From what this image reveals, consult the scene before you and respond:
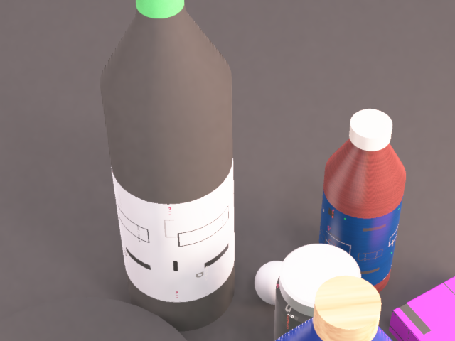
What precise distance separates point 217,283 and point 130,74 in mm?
216

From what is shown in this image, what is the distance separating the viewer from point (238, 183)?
3.078 ft

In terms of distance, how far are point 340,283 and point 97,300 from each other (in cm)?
38.7

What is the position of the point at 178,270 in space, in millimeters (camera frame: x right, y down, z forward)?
(-37, 75, 770)

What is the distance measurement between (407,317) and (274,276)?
0.358 ft

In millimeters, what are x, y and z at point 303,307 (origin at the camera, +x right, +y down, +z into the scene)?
(53, 95, 711)

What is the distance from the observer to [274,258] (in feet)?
2.88

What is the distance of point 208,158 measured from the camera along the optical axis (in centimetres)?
69.6

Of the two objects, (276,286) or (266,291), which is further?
(266,291)

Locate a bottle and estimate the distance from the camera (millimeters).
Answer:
(365, 197), 759 millimeters

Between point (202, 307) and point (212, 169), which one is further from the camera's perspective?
point (202, 307)

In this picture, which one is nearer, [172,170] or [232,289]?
[172,170]

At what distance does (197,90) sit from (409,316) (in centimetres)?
27.1

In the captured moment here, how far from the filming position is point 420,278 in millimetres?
862

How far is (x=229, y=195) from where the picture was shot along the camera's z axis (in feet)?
2.46

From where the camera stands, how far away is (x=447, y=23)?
1090 millimetres

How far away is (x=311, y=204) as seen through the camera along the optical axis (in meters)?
0.92

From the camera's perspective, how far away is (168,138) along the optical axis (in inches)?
26.34
